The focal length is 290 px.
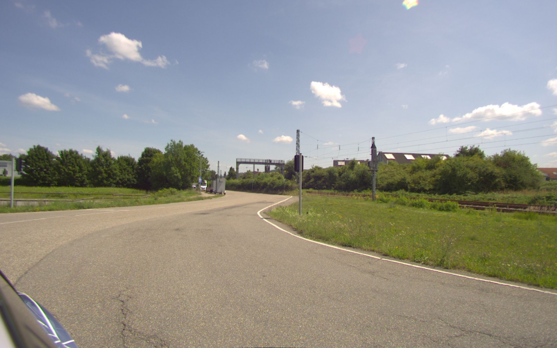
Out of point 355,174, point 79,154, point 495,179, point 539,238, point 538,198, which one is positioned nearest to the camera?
point 539,238

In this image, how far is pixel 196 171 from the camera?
5493 centimetres

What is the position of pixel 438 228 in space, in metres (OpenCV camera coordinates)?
(6.18, 2.03, 10.89)

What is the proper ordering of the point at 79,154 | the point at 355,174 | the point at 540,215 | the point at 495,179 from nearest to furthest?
the point at 540,215 < the point at 495,179 < the point at 355,174 < the point at 79,154

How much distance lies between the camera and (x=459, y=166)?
4351cm

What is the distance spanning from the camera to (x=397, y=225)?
1113cm

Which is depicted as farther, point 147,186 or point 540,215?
point 147,186

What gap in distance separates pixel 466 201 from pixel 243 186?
4840cm

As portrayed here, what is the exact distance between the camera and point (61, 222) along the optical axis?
10580mm

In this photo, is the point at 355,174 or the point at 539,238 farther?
the point at 355,174

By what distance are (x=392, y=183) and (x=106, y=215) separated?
5208cm

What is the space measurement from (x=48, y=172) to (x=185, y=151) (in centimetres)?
4239

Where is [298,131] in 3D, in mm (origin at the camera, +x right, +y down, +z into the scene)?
(4142, -6847, 48681)

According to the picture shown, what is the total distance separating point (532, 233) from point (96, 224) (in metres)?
15.6

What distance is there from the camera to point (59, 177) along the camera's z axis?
220 ft

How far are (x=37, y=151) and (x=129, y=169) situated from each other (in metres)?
22.2

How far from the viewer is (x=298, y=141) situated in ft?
160

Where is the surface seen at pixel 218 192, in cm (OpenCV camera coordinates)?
(-936, 319, 4828)

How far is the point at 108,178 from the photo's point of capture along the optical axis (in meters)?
68.2

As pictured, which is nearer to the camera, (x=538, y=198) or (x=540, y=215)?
(x=540, y=215)

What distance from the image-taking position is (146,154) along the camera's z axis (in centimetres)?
7079

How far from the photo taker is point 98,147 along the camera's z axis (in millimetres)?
68880

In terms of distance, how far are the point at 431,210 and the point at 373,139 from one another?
32652 millimetres
